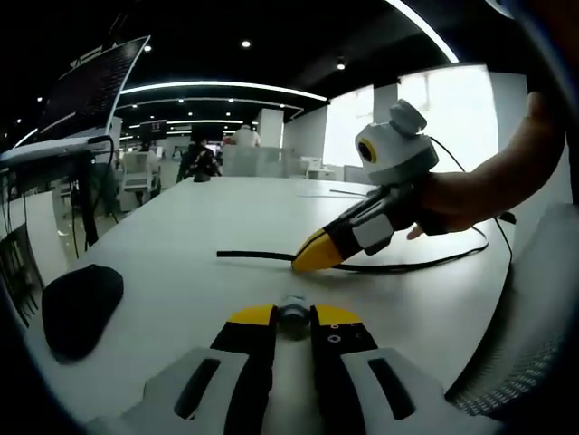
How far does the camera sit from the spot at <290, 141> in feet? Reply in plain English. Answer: I'd say 22.2ft.
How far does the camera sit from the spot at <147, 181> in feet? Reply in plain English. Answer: I'd say 7.2ft.
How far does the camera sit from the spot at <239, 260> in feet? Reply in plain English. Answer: I'd say 0.7ft.
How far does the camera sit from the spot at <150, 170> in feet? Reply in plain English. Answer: I'd say 7.4ft.
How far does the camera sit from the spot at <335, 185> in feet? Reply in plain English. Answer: I'd say 3.6ft.
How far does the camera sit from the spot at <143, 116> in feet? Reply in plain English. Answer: I'd say 15.1ft.
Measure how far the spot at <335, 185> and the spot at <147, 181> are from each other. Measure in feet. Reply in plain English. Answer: They're about 8.7ft apart.
